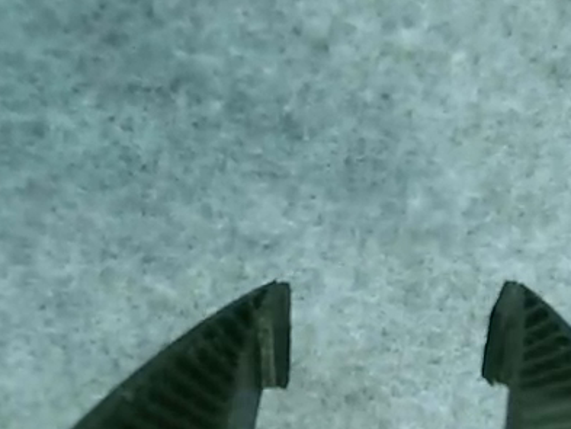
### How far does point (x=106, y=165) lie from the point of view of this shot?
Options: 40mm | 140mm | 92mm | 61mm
140mm

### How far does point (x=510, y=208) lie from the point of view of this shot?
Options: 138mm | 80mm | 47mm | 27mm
138mm

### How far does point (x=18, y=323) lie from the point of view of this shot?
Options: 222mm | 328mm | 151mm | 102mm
151mm

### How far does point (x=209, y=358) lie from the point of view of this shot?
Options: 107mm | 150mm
107mm

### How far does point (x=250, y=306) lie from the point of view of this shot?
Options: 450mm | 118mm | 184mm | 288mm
118mm

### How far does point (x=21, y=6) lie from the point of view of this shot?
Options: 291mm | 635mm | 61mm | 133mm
133mm

